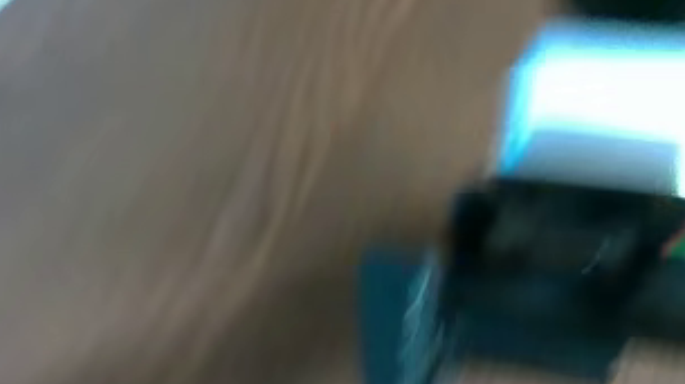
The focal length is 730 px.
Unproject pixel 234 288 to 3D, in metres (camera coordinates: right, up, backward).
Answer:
(-0.069, -0.065, -0.502)

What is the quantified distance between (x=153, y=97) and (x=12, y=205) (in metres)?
0.14

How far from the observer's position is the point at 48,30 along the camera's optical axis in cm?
69.6

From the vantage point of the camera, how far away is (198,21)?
0.69 meters

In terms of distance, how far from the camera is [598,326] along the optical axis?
0.19 metres

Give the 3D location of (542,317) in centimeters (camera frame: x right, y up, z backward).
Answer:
(5.6, -3.5, -19.8)

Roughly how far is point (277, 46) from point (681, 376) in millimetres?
429

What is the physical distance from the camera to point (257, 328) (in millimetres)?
481

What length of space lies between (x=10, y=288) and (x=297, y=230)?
18.8cm

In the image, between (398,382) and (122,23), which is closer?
(398,382)

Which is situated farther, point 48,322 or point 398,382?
point 48,322

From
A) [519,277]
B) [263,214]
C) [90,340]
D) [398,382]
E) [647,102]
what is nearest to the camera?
[647,102]

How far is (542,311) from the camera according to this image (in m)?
0.20

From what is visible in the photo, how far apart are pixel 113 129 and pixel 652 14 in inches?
19.48

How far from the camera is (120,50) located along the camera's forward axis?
672 millimetres

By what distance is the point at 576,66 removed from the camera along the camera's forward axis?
126 mm

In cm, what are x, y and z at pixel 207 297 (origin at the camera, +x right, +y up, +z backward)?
(-8.5, -7.0, -50.0)

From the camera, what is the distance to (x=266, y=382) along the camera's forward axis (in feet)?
1.49

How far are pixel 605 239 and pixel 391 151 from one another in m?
0.39

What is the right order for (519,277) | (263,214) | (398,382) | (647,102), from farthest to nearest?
(263,214), (519,277), (398,382), (647,102)

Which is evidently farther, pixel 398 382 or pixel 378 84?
pixel 378 84

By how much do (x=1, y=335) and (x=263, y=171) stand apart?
0.20 meters

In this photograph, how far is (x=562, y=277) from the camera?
18.9cm
